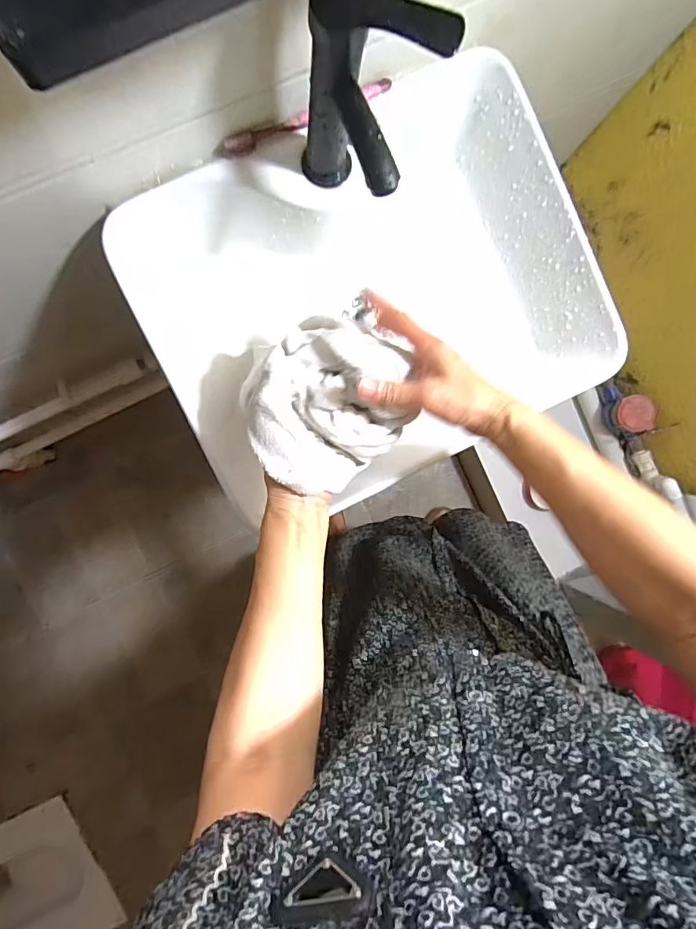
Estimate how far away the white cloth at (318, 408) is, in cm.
46.1
